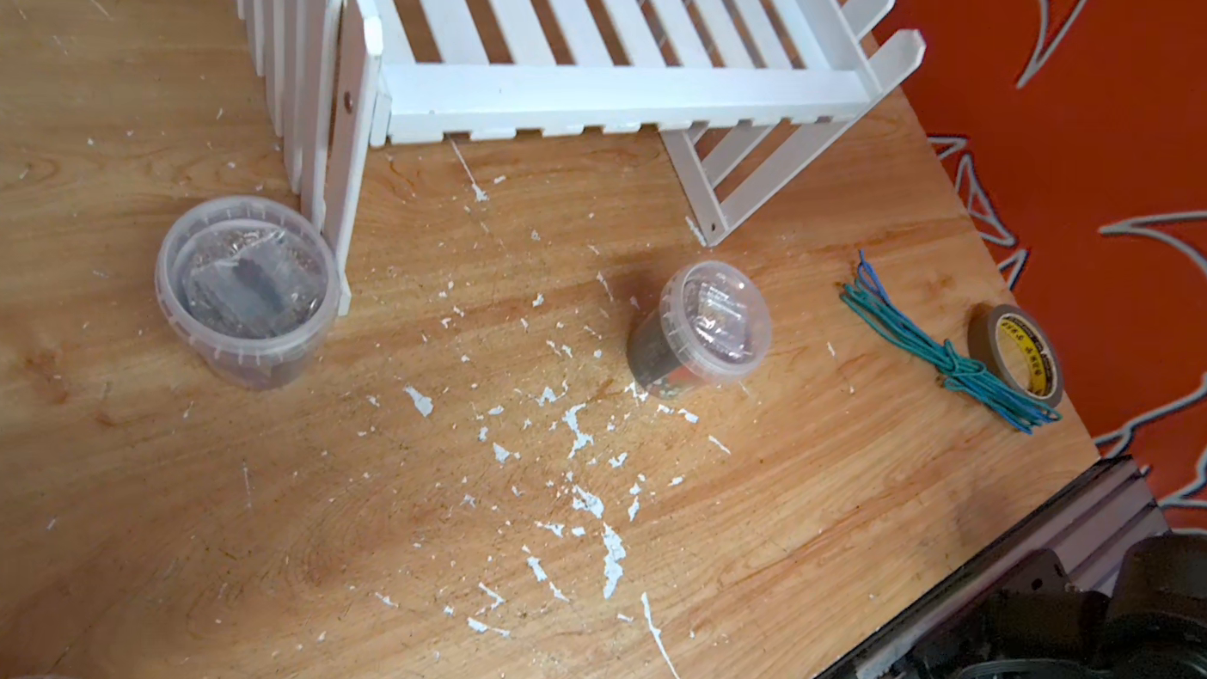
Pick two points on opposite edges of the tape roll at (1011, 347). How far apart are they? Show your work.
Real span ~ 11.0 cm
Edge pixels: (975, 315), (1063, 388)
Span in the image = sqrt((1063 - 975)**2 + (388 - 315)**2) = 114 px
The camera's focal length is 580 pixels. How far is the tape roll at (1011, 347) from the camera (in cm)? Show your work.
Distance from the camera = focal length * real span / span in the image = 580 * 11.0 / 114 = 56.0 cm
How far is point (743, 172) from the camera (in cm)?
48.0
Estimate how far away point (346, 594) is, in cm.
27.7
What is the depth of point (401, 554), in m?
0.29
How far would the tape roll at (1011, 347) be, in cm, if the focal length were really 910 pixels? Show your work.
Distance from the camera = focal length * real span / span in the image = 910 * 11.0 / 114 = 87.8 cm
